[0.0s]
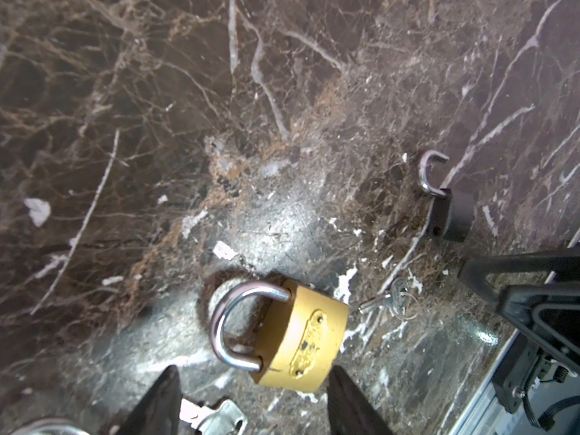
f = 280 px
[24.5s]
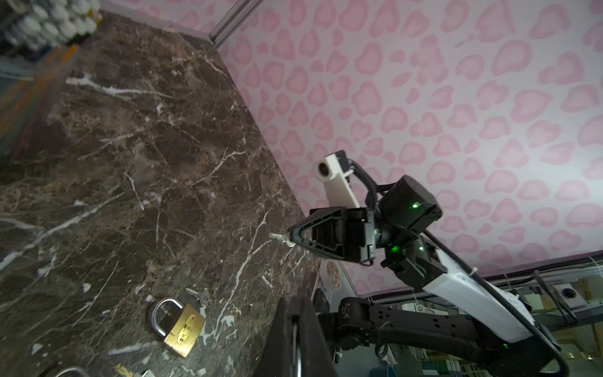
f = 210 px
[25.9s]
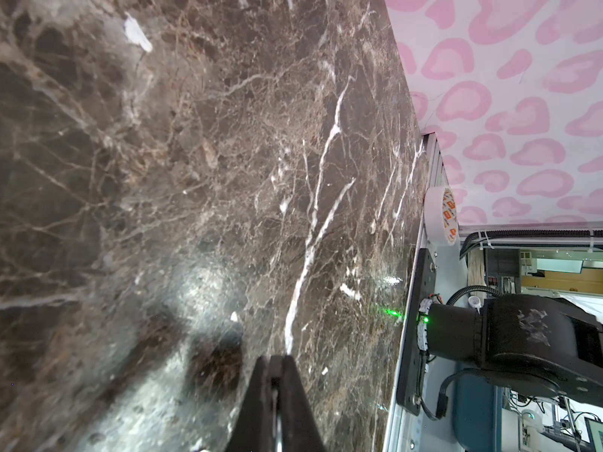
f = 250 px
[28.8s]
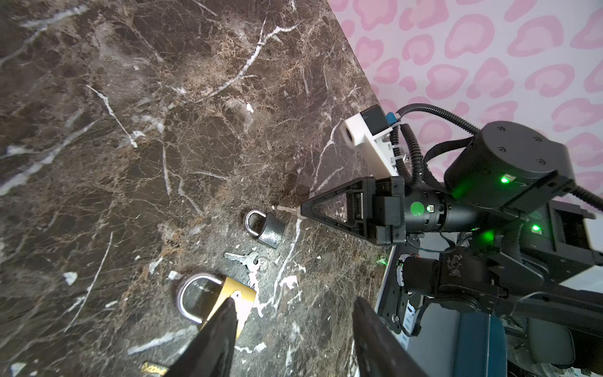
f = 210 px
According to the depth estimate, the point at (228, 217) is 9.1 inches from the camera.
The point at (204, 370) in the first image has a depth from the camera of 4.9 inches.
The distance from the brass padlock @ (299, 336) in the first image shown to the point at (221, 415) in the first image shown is 2.1 inches.
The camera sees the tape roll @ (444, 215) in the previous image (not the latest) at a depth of 17.7 inches.
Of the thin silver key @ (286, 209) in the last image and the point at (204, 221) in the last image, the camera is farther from the thin silver key @ (286, 209) in the last image.
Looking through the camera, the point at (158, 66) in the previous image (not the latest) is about 3.8 inches away.
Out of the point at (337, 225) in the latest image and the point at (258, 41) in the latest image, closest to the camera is the point at (337, 225) in the latest image.
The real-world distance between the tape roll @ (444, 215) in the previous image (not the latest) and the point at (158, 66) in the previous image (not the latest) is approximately 18.1 inches.
